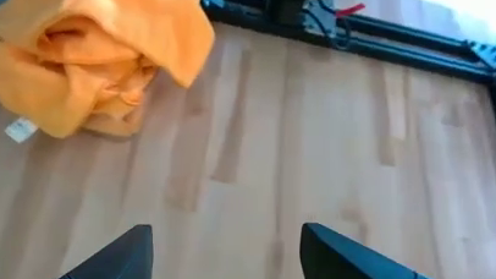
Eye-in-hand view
**What's the approach distance from the fingertips to the orange microfiber towel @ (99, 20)?**
329 millimeters.

**How far must I translate sideways so my jaws align with the orange microfiber towel?**
Left 110 millimeters.

